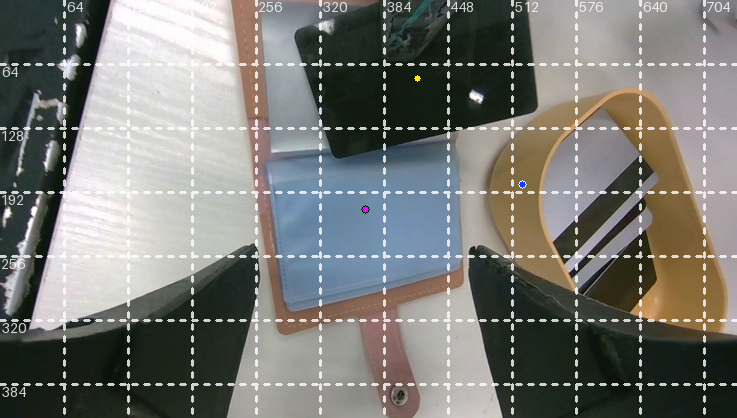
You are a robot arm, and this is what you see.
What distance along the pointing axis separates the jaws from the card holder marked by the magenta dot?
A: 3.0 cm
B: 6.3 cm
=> A
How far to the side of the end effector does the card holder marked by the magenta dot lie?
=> 0.1 cm right
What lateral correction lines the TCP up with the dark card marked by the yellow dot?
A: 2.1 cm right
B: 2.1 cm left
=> A
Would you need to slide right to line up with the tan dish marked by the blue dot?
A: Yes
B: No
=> A
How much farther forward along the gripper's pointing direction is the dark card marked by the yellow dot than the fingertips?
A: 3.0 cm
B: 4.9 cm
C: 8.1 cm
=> B
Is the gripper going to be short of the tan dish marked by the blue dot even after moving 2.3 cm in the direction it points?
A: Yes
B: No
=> A
